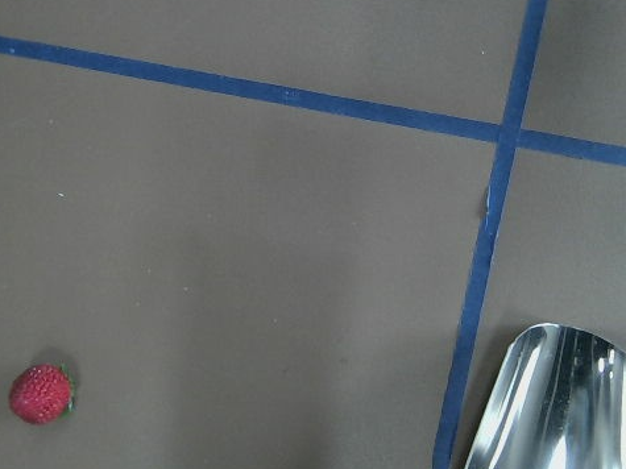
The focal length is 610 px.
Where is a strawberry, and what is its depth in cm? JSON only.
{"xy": [41, 394], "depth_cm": 33.0}
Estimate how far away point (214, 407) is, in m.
0.34
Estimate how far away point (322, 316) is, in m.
0.34
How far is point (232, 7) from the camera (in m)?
0.34
